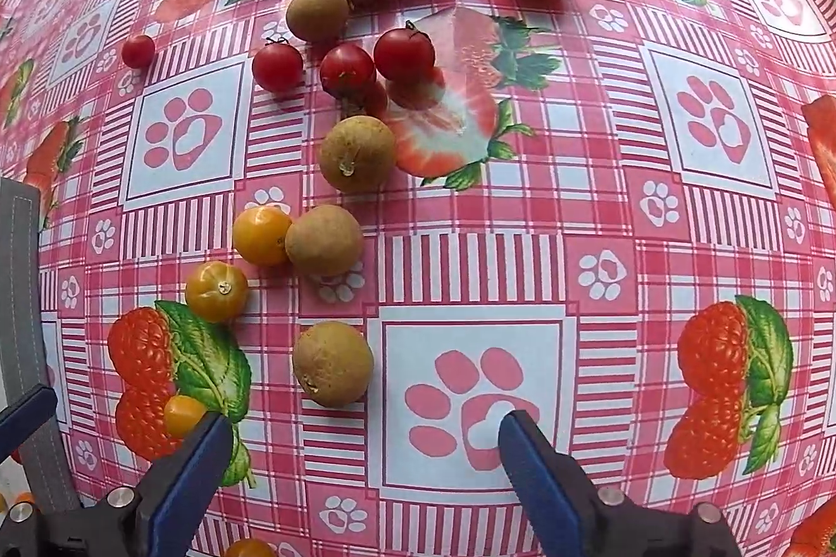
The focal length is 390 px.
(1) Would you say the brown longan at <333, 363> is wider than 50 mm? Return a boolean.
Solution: false
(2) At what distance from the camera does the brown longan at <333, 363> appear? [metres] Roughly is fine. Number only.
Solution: 0.12
